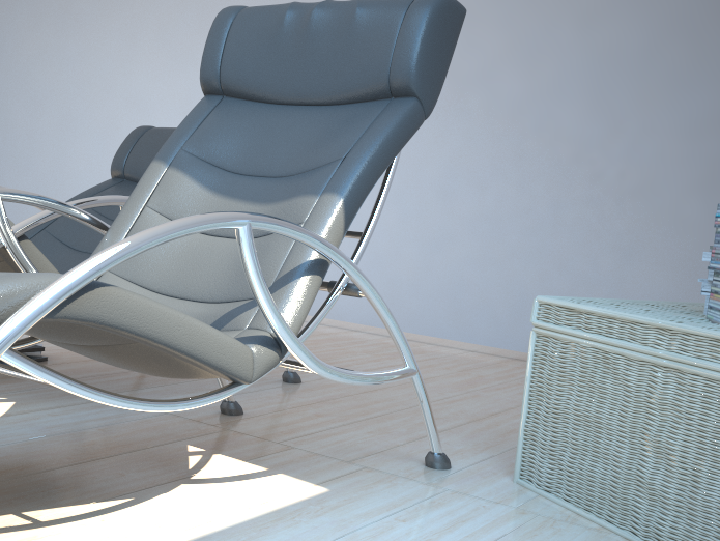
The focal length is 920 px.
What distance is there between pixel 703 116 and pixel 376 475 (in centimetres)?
266

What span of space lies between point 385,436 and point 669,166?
223 centimetres

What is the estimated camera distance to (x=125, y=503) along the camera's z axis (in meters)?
2.02

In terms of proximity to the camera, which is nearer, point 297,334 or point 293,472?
point 297,334

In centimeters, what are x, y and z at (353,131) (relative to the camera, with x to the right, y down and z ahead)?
(-2, -34, 227)

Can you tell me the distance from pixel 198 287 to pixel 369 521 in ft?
2.21

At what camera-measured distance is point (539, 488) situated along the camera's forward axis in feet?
7.82

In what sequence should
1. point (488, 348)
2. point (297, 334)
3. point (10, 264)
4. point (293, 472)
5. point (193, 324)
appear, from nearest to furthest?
1. point (193, 324)
2. point (297, 334)
3. point (293, 472)
4. point (10, 264)
5. point (488, 348)

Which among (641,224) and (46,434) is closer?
(46,434)

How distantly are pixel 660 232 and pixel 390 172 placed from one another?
2449 millimetres

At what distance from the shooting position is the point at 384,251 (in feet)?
16.9

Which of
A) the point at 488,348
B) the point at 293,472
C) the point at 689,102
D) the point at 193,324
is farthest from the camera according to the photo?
the point at 488,348

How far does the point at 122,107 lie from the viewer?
628 centimetres

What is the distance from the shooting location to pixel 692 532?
6.33 ft

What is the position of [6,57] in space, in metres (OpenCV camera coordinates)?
(-2.65, -1.59, 6.95)

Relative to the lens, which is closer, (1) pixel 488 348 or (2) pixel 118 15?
(1) pixel 488 348

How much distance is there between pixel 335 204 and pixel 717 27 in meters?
2.84

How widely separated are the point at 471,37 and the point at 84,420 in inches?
120

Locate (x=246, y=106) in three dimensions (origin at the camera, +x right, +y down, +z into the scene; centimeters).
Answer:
(-32, -45, 256)

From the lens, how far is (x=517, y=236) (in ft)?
15.5

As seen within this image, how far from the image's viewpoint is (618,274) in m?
4.43

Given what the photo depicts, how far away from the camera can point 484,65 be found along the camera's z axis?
4816 millimetres

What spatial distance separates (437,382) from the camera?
3.85 m
